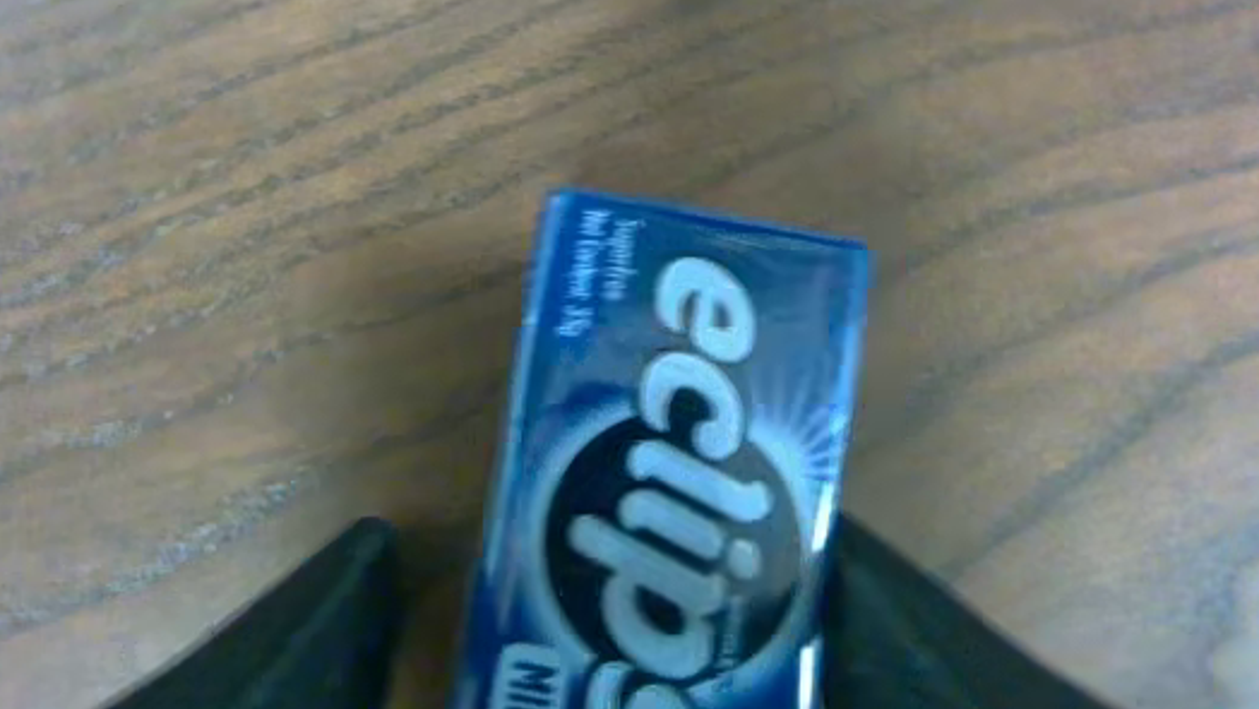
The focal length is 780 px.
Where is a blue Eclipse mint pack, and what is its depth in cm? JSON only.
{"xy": [664, 481], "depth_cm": 7.8}
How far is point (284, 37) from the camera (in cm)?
11.2
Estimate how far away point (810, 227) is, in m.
0.108
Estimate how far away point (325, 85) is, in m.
0.111
